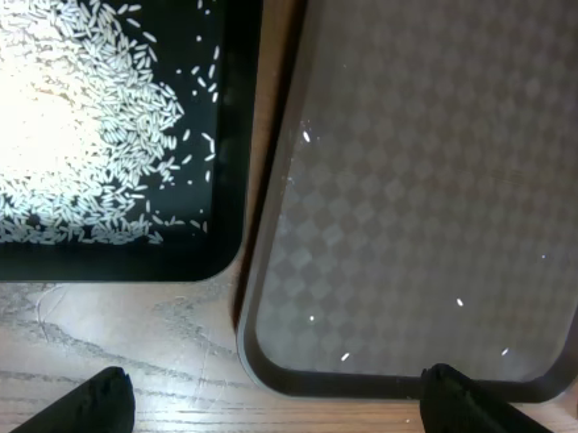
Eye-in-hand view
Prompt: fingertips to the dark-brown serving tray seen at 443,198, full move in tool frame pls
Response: Right by 11.3cm, down by 2.9cm, forward by 19.5cm.

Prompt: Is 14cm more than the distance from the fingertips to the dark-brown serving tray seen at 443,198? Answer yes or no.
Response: No.

